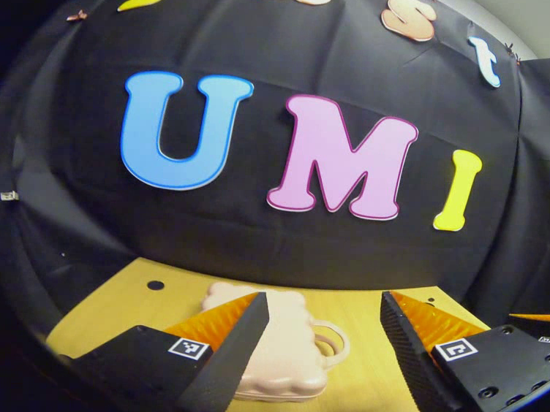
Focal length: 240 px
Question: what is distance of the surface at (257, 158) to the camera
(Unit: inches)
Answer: Approx. 20.6 in.

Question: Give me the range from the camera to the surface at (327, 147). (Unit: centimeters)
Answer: Approx. 51.5 cm.

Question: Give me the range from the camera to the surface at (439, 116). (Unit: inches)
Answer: Approx. 19.7 in.

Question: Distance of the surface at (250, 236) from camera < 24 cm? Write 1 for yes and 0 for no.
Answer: 0

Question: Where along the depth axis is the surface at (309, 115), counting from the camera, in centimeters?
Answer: Approx. 49.6 cm.

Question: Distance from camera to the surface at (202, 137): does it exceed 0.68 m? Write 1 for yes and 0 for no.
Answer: 0

